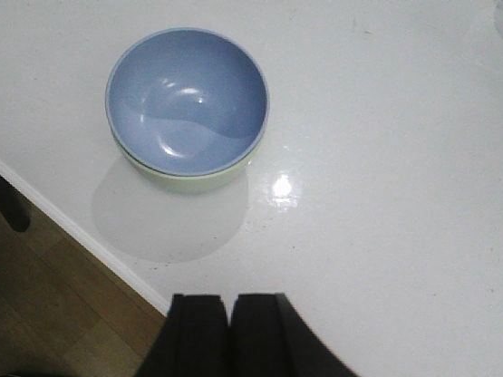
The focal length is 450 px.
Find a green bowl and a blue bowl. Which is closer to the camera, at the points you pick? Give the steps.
Green bowl: at (191, 178), depth ≈ 34.5 cm
Blue bowl: at (188, 98), depth ≈ 42.6 cm
Comparison: 34.5 < 42.6
Closer to the camera: green bowl
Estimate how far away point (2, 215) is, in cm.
124.0
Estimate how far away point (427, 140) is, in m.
0.453
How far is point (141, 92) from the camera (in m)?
0.402
